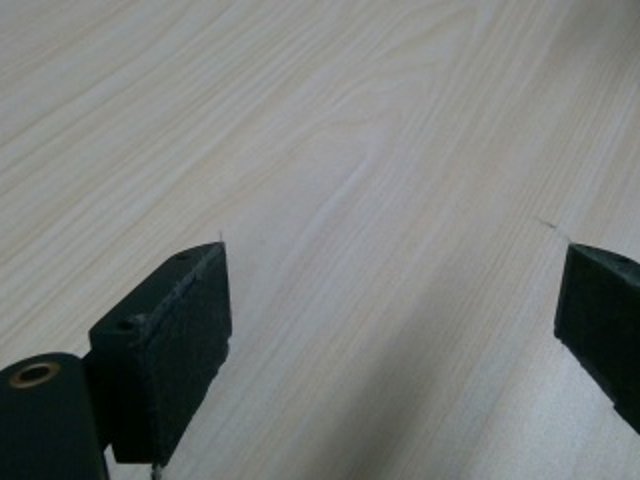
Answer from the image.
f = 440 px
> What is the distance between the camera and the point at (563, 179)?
18.4 centimetres
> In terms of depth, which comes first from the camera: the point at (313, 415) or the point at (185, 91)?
The point at (313, 415)
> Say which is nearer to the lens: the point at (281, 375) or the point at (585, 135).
The point at (281, 375)
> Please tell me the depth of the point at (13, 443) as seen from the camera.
5.3 centimetres
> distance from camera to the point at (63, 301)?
17.0 centimetres
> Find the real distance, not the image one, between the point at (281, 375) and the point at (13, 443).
10.3 centimetres
